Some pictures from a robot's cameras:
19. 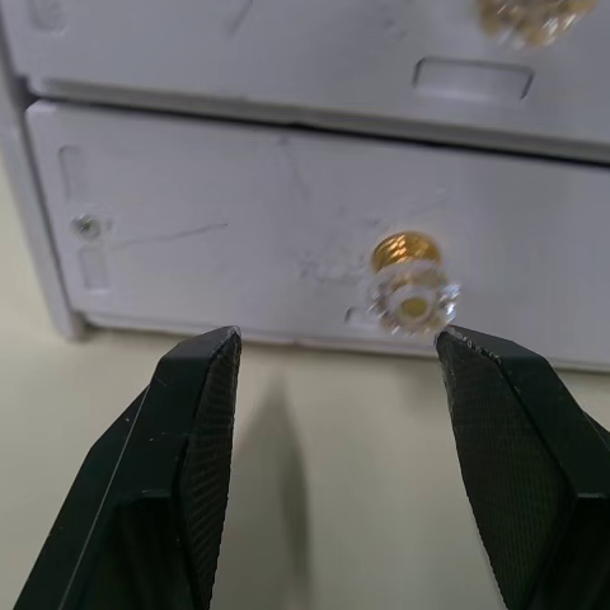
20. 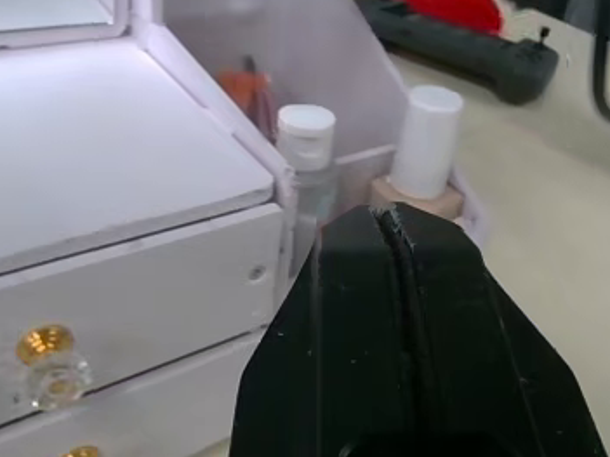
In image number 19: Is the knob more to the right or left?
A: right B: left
A
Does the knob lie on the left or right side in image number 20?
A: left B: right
A
